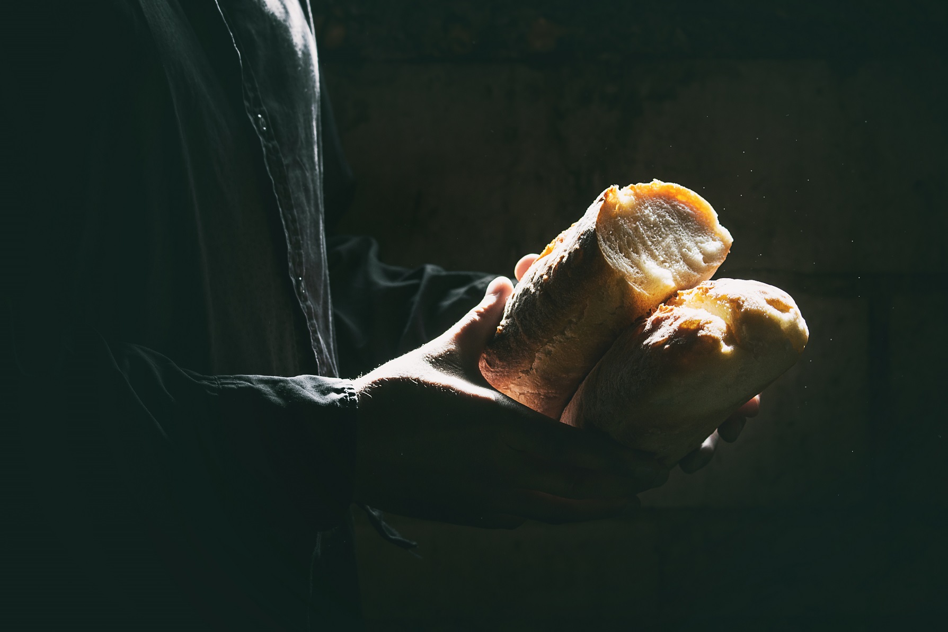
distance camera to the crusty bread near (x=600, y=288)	37 cm.
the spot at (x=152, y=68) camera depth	39 cm.
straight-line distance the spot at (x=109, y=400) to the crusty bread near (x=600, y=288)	26 cm.
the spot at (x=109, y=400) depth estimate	33 cm.
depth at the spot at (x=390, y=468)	37 cm.
